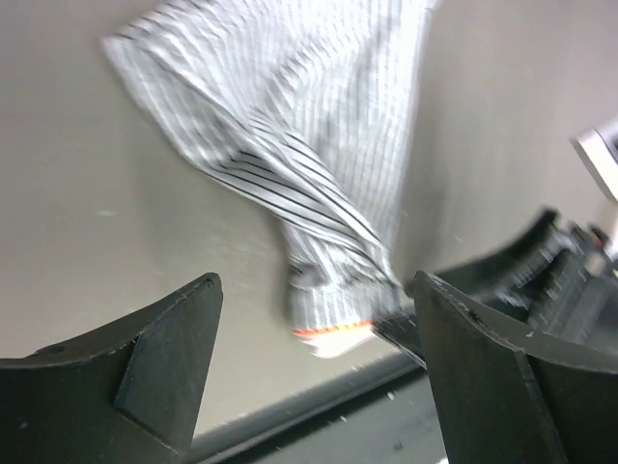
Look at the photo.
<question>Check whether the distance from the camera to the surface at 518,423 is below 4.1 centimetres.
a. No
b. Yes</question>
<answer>a</answer>
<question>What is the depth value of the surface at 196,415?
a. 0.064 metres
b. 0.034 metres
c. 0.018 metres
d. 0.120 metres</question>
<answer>d</answer>
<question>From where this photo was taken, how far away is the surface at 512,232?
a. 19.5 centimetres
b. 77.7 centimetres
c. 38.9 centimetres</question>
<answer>c</answer>
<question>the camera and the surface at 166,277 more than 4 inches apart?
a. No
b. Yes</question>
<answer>b</answer>
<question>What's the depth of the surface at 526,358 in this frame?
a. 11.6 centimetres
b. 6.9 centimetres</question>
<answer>b</answer>
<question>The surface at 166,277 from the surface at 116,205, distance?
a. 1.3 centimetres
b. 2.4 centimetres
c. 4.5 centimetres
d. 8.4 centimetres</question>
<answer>c</answer>
